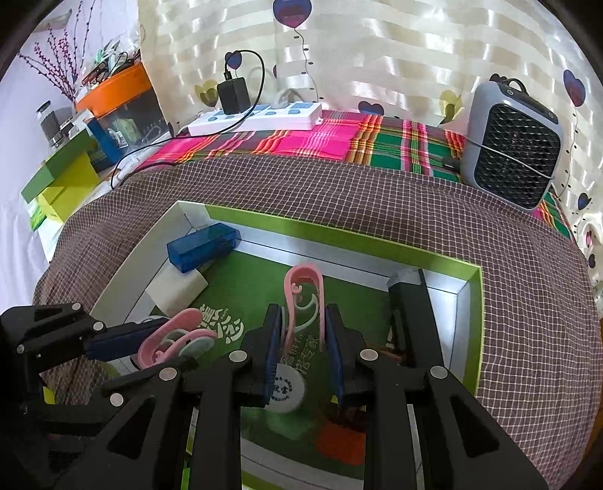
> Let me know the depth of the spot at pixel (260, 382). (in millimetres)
69
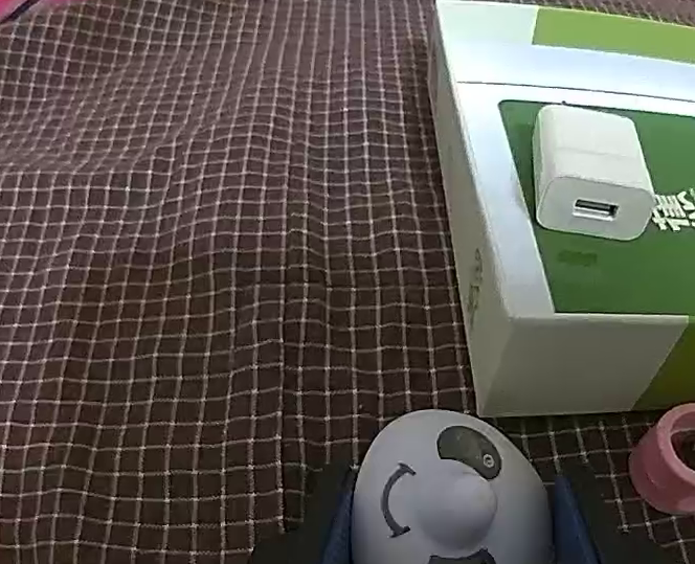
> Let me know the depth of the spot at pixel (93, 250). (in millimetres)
178
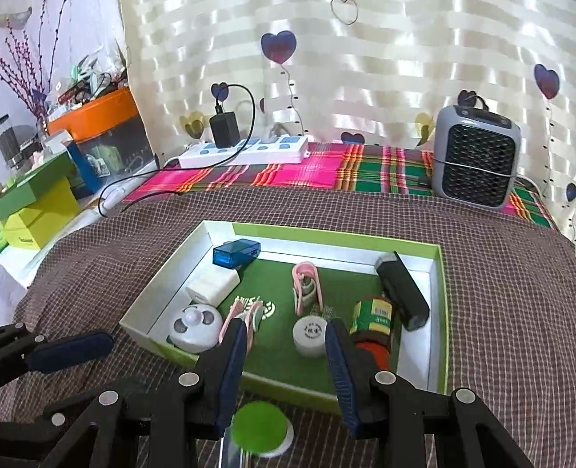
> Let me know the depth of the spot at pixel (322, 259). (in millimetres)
259
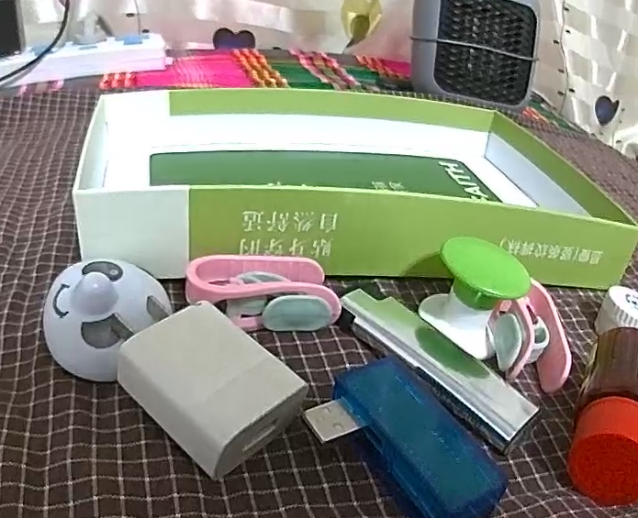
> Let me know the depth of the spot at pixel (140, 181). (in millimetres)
263
